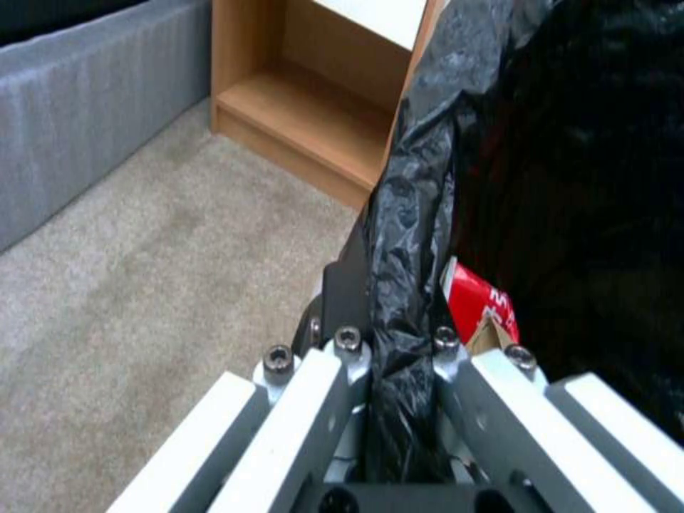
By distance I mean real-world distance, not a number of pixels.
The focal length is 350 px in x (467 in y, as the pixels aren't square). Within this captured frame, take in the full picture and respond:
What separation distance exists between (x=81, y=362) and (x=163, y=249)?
173mm

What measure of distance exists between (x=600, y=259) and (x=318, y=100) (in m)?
0.723

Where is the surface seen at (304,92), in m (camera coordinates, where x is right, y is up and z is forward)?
(-0.089, 0.303, 0.852)

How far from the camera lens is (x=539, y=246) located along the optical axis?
9.54 inches

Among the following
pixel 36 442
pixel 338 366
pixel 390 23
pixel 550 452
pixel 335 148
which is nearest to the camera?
pixel 550 452

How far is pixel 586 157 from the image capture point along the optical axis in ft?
0.657

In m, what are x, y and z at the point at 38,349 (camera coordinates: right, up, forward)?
(-0.374, -0.085, 0.426)

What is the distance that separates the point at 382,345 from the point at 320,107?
78.6 cm

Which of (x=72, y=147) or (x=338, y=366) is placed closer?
(x=338, y=366)

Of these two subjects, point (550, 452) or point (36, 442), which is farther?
point (36, 442)

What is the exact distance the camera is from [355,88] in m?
0.925

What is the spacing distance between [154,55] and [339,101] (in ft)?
1.355

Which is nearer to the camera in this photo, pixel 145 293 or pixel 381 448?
pixel 381 448

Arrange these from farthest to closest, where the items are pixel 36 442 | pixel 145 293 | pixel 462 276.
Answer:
pixel 145 293
pixel 36 442
pixel 462 276

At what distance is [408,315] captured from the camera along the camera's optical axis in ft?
0.322

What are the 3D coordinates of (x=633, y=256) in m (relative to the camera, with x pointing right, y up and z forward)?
(0.176, 0.000, 0.207)

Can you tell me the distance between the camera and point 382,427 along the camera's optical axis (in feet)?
0.299

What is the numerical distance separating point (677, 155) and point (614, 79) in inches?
1.73

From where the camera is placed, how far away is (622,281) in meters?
0.214

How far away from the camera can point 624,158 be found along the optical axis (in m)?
0.191

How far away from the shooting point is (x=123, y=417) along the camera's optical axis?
1.342 feet

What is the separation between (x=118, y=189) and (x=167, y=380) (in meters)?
0.313

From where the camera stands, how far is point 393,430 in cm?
9.0
